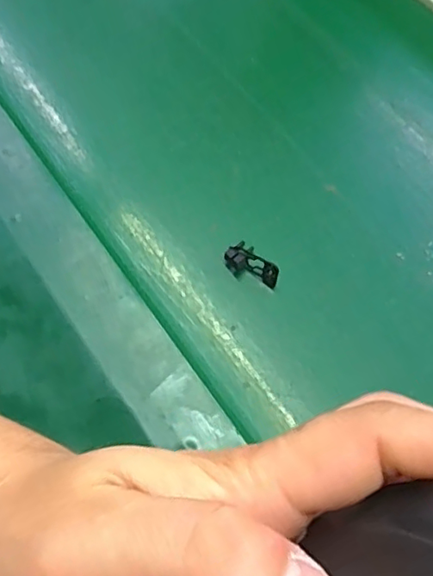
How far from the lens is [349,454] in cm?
13.8

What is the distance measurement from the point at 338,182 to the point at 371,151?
0.043 m

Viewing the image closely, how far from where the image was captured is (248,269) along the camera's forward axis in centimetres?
42.0

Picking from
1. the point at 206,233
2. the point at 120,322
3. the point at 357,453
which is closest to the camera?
the point at 357,453

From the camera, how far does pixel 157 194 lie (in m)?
0.457

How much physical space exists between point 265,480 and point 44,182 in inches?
14.27

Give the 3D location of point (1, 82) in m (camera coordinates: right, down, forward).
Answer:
(-0.184, -0.176, 0.498)

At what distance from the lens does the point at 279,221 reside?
1.473 ft

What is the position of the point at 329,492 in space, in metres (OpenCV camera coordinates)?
(0.028, 0.051, 0.141)

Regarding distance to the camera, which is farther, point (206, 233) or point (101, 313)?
point (206, 233)

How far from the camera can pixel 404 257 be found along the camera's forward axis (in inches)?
17.13

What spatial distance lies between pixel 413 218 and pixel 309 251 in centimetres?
8.7

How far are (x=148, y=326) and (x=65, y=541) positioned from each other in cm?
26.3

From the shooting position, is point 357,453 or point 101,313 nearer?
point 357,453

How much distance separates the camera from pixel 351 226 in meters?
0.447

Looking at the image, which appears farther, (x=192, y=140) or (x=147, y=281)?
(x=192, y=140)

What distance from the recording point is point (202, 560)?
11.9 cm

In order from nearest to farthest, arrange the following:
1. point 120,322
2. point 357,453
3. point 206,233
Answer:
point 357,453, point 120,322, point 206,233

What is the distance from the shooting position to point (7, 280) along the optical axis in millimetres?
410

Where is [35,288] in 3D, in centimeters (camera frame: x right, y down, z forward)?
(-12.7, 0.1, 40.7)

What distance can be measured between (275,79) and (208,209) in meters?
0.141

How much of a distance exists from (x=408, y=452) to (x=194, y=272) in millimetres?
300

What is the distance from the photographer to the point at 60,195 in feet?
1.461
